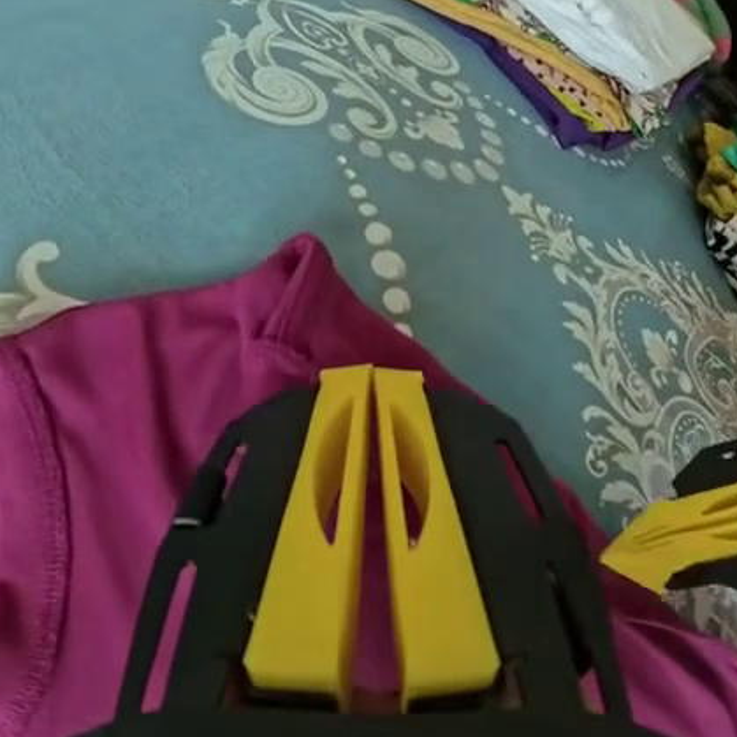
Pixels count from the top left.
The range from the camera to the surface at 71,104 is 34 cm.
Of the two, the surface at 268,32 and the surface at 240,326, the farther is the surface at 268,32.
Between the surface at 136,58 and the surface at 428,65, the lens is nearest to the surface at 136,58.
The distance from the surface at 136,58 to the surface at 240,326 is 31 cm.
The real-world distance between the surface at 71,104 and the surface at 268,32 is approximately 24 cm.
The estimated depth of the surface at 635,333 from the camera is 49 cm.
